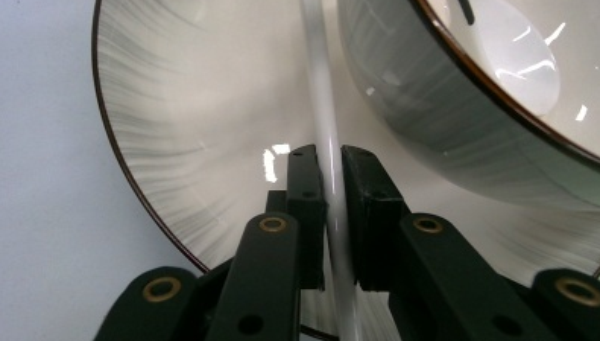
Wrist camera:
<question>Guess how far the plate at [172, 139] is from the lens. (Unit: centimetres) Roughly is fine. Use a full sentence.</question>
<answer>The plate at [172, 139] lies at roughly 10 cm from the camera.</answer>
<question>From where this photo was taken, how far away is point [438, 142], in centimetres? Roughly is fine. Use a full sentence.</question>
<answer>The estimated depth of point [438, 142] from the camera is 7 cm.</answer>
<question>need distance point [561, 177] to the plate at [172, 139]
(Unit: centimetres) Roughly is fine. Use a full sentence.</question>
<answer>distance from point [561, 177] to the plate at [172, 139] is roughly 10 cm</answer>
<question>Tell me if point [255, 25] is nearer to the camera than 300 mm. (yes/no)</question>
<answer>Yes.</answer>
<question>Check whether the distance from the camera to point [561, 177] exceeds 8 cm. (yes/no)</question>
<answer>No.</answer>
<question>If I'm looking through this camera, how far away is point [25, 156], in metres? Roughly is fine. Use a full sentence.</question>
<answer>Point [25, 156] has a depth from the camera of 0.11 m.</answer>
